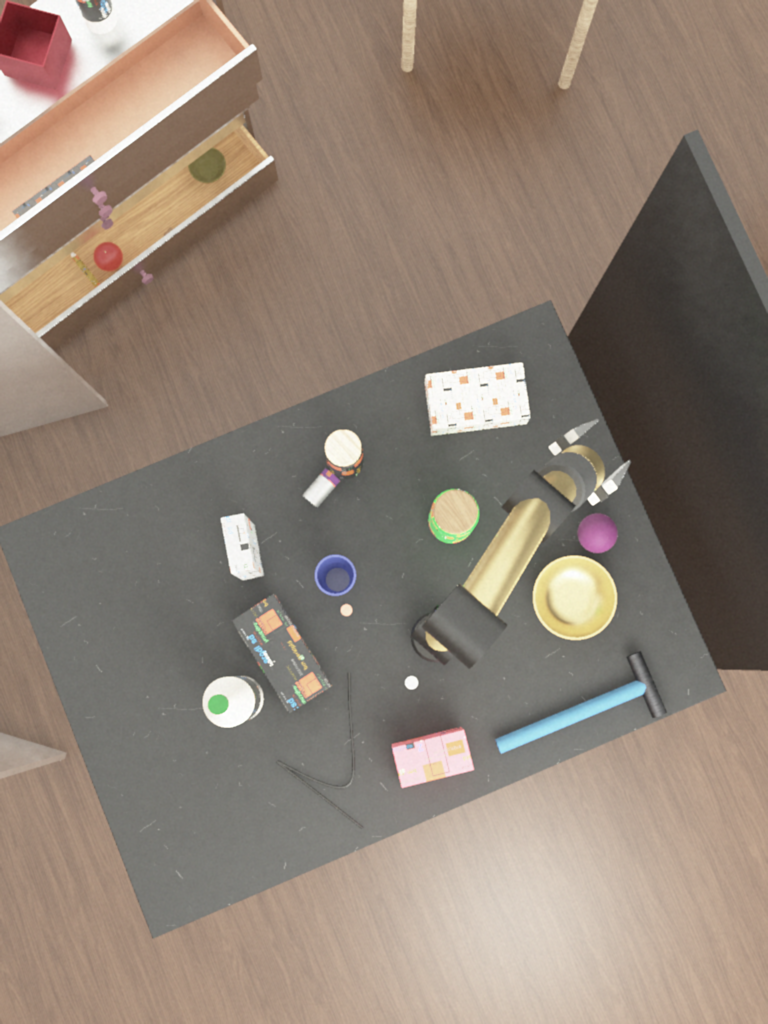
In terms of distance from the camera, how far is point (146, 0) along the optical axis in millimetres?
2270

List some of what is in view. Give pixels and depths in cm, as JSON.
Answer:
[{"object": "battery", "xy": [321, 488], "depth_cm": 211.2}, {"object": "bottle", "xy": [232, 700], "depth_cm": 185.7}]

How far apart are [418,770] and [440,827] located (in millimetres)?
827

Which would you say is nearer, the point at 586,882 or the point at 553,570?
the point at 553,570

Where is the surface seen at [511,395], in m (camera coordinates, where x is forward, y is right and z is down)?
(2.106, 0.216, -0.197)

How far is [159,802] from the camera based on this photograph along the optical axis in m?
2.08

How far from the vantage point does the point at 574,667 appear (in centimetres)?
211.0

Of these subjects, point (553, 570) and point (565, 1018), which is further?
point (565, 1018)

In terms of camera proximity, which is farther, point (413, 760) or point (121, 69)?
point (121, 69)

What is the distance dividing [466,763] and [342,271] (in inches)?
53.58

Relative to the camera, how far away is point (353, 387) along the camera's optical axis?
2167 millimetres

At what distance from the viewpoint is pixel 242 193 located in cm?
286.4

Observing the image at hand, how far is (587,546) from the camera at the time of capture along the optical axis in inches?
82.23

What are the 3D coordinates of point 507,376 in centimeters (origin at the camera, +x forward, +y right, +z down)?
(211.0, 21.0, -23.0)

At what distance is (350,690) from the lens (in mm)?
2101

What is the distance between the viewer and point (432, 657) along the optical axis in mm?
2076

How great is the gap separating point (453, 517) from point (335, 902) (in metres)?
1.16

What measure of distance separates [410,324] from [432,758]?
48.64 inches
